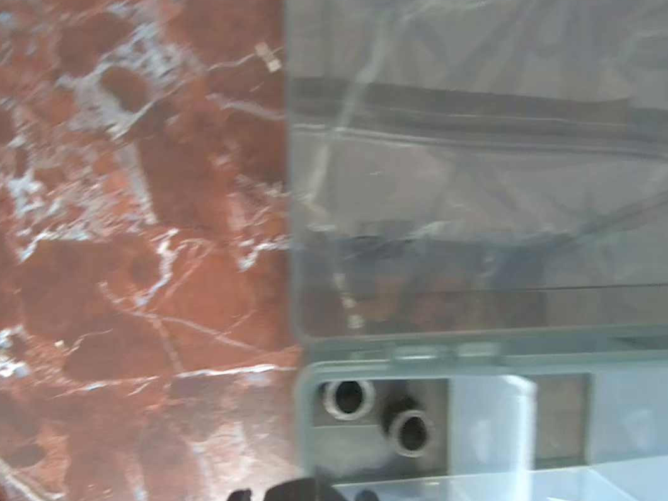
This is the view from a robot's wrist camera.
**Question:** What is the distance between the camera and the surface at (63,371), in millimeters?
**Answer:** ~172 mm

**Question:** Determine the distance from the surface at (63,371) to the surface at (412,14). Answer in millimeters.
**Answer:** ~205 mm

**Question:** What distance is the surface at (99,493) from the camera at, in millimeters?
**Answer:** ~176 mm

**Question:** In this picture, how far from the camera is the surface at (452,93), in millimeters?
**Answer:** ~194 mm

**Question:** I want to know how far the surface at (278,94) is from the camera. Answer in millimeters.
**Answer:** ~182 mm

